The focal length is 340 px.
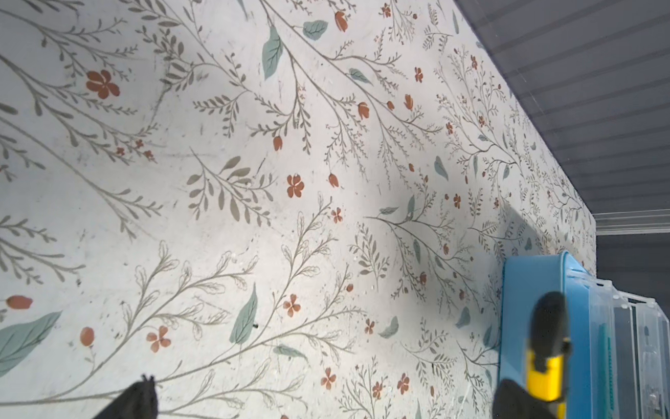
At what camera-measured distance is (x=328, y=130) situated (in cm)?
28.0

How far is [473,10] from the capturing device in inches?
20.00

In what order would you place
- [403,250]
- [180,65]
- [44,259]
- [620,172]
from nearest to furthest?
[44,259], [180,65], [403,250], [620,172]

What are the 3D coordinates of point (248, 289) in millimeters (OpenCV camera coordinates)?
(-56, 48, 221)

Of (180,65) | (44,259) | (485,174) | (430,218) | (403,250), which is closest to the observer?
(44,259)

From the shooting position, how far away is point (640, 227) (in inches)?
33.07

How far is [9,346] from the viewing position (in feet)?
0.467

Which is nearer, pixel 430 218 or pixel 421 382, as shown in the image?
pixel 421 382

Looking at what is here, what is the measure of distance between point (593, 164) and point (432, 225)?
575 mm

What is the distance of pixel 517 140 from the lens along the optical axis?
557mm

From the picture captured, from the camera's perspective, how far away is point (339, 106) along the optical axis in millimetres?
291

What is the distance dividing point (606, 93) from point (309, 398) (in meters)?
0.643

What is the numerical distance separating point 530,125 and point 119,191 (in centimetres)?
63.2

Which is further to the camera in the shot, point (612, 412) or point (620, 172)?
point (620, 172)

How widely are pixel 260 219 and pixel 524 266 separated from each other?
0.380 meters

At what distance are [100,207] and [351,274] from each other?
18.1 cm

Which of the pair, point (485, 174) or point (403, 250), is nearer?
point (403, 250)

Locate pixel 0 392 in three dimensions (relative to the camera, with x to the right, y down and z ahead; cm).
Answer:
(-14.0, 7.1, 14.0)

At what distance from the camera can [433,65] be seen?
40.2cm

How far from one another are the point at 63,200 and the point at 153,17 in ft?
0.354

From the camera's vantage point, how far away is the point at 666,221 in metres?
0.808

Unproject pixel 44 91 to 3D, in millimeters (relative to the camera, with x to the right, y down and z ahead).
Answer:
(-137, -52, 156)

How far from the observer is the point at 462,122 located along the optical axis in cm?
43.9
